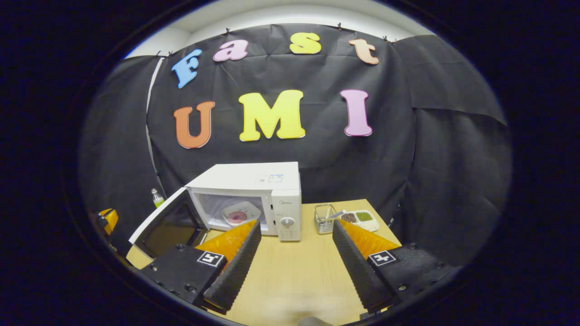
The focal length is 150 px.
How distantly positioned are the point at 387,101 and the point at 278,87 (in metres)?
0.658

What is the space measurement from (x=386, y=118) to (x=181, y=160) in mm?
1289

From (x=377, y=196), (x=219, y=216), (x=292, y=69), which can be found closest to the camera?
(x=219, y=216)

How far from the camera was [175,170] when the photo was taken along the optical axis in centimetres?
71.2

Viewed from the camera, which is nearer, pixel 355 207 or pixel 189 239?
pixel 189 239

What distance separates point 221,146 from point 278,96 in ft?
1.449

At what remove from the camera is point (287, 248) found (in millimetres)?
448

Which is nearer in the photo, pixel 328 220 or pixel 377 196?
pixel 328 220

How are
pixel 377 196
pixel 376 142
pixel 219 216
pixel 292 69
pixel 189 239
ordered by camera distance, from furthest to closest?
pixel 377 196, pixel 376 142, pixel 292 69, pixel 219 216, pixel 189 239

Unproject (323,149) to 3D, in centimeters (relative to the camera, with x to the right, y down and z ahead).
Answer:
(18.0, -10.8, 77.6)

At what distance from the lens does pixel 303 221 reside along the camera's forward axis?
0.600 meters

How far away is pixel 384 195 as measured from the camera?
84.1 cm

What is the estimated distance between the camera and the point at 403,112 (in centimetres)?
64.6

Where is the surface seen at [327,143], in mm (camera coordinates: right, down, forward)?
(198, -146, 763)

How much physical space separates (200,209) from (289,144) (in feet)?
1.881

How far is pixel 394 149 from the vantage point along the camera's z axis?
0.734 m

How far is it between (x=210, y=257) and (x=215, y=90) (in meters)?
0.869

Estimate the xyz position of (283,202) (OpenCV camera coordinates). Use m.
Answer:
(-0.023, 0.118, 0.405)

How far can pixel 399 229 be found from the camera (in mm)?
825

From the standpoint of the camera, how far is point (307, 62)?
24.32 inches

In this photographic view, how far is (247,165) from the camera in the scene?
68.6cm

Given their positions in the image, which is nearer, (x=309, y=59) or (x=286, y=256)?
(x=286, y=256)

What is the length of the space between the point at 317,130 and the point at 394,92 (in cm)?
61.6
